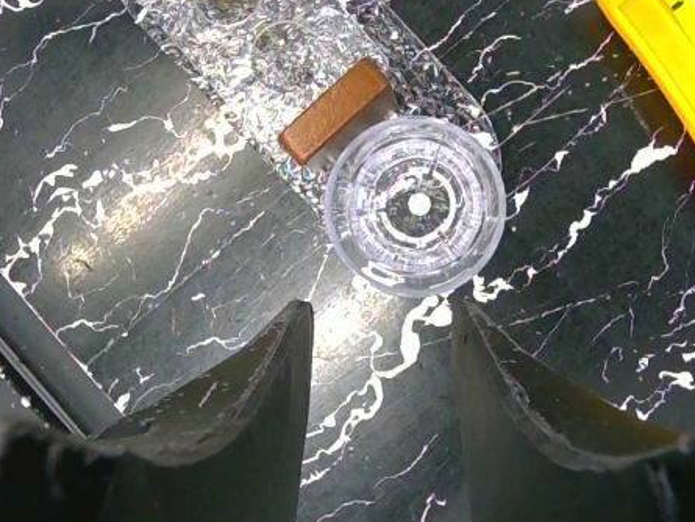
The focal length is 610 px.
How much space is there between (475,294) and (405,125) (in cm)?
13.5

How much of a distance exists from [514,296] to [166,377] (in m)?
0.227

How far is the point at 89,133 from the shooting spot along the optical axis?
15.54 inches

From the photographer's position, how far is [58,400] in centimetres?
41.7

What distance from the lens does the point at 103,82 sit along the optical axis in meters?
0.390

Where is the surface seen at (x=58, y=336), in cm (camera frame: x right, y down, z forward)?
(-18.7, 4.9, 41.0)

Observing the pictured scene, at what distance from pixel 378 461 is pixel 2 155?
1.017 feet

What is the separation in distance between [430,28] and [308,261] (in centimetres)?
16.0

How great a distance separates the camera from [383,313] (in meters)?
0.381

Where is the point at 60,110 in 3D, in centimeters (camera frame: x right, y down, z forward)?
(-18.2, -9.6, 39.6)

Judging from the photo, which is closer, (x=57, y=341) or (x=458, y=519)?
(x=458, y=519)

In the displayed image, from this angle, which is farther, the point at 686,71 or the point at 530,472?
the point at 686,71

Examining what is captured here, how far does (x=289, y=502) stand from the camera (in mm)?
116

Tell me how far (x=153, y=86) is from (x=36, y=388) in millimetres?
212

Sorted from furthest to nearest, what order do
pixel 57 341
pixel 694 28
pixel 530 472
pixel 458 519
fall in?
pixel 57 341 → pixel 458 519 → pixel 694 28 → pixel 530 472

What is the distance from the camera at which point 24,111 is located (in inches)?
15.71

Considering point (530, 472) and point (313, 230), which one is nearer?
point (530, 472)

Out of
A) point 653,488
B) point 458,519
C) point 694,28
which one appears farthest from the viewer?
point 458,519

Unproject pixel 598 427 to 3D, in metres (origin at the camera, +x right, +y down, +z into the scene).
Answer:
(0.031, 0.020, 0.073)

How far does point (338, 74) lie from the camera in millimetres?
302

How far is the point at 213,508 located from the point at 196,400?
1.00 inches

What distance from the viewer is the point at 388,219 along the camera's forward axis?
0.333 m

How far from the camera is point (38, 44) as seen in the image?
394mm
